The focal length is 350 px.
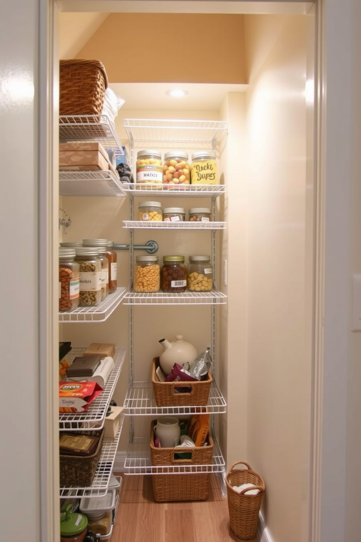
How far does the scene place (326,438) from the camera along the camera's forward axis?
0.85 m

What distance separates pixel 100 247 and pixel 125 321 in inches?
27.5

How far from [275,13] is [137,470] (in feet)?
7.46

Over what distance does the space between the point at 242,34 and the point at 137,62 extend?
1.89ft

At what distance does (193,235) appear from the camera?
219 cm

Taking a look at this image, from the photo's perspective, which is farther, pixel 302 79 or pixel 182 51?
pixel 182 51

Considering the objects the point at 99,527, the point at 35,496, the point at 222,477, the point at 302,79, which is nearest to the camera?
the point at 35,496

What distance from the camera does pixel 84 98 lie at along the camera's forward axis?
136 cm

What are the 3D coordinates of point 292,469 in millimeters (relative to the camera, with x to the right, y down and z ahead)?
(402, 714, 1261)

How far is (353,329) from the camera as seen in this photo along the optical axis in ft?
2.79

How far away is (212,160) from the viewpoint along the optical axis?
76.5 inches

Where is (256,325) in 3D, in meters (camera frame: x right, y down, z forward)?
(0.38, 0.27, 1.77)

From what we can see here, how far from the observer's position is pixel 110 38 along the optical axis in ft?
6.01

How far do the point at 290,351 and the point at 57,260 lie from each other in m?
0.87

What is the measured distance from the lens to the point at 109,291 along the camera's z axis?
1.83 m

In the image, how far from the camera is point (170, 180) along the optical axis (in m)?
1.95

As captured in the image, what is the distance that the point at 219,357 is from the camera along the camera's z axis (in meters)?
2.20

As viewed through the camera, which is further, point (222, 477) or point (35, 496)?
point (222, 477)

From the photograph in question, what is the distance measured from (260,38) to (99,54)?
0.82m

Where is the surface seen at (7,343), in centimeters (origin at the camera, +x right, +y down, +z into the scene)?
(-34, 14, 68)

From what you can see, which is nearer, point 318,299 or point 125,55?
point 318,299

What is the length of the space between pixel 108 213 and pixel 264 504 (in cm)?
173

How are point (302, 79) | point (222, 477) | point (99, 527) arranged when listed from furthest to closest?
point (222, 477) > point (99, 527) > point (302, 79)
